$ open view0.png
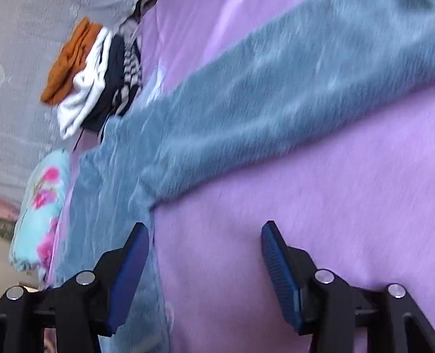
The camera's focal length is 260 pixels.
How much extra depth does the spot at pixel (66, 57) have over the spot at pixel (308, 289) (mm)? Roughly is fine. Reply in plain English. Looks like 324 mm.
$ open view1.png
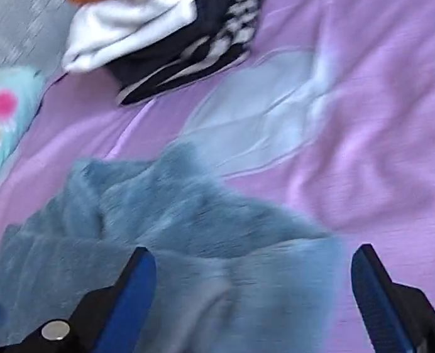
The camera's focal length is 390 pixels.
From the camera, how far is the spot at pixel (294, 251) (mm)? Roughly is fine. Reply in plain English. 169 mm from the camera.
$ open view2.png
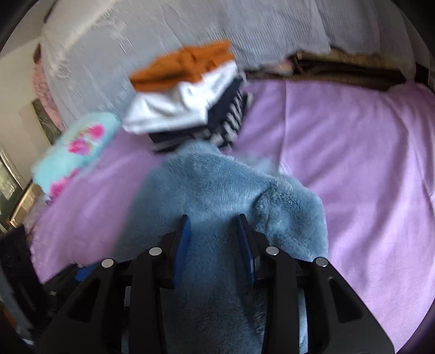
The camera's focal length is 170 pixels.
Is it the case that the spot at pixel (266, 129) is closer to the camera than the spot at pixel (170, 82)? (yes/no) No.
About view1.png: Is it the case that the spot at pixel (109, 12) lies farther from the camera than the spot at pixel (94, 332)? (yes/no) Yes.
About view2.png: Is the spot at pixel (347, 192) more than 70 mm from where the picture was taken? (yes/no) Yes.
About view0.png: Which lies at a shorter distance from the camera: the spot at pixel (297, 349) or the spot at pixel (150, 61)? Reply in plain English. The spot at pixel (297, 349) is closer to the camera.
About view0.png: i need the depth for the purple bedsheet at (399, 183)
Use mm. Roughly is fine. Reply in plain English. It's about 85 mm away.
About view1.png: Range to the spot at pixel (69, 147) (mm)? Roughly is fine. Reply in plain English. Roughly 493 mm.
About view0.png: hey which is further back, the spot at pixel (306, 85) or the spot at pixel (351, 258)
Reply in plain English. Looks like the spot at pixel (306, 85).
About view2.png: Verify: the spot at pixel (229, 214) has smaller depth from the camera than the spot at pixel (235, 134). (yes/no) Yes.
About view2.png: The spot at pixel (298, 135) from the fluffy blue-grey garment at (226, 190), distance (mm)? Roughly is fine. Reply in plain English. Roughly 187 mm.
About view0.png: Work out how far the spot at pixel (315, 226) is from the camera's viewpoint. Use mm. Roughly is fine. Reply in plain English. Roughly 111 mm.
